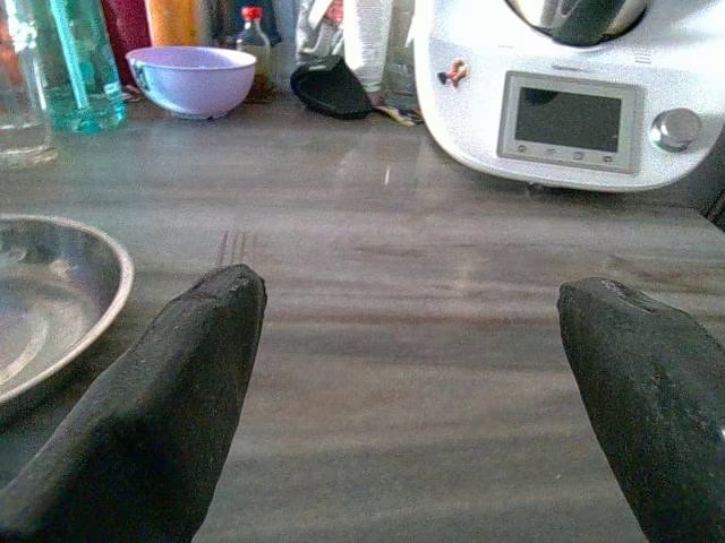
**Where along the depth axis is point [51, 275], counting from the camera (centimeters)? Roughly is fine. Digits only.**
24

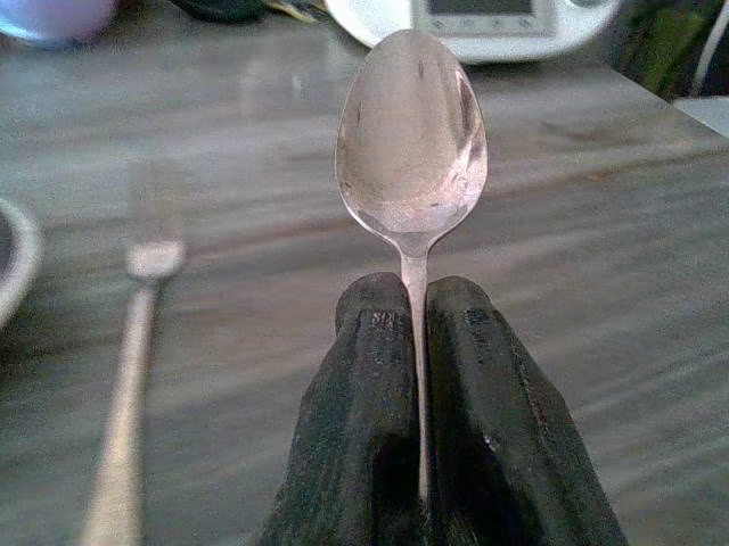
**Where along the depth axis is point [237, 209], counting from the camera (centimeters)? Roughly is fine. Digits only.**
24

